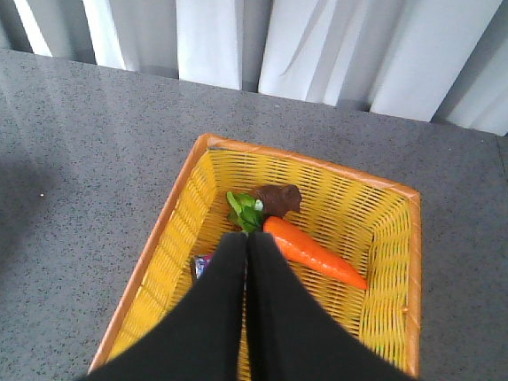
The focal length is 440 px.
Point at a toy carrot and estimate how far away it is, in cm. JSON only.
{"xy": [297, 245], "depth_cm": 49.9}
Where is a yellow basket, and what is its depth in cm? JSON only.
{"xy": [362, 214], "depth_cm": 55.7}
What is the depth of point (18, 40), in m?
0.734
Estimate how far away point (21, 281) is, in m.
0.493
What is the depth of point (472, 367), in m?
0.483
